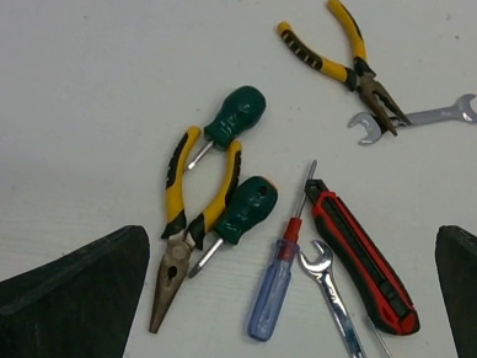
1. Does a rightward nudge carry the wrench at (321, 271) away from the centre or toward the centre of the image?
away from the centre
2. Suppose a tracker confused the two and placed the small screwdriver at (269, 302) at the yellow pliers at (359, 78)'s location. In the image, is its error toward the left or right?
right
3. If the photo is revealed on screen with an upward wipe, which of the small screwdriver at (269, 302) or the yellow pliers at (359, 78) shows up first?
the small screwdriver
4. When listing objects in order starting from the image's right edge, does the yellow pliers at (359, 78) come after or before the gripper?
before
